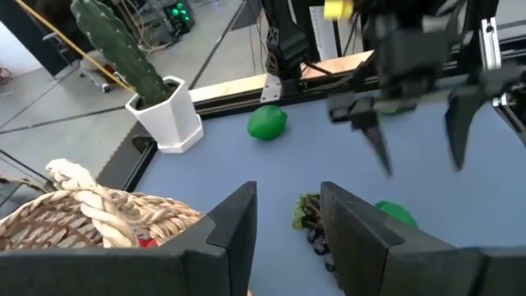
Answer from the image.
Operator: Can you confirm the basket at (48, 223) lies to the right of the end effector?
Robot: No.
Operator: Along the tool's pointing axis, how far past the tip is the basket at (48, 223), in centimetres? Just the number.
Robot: 14.7
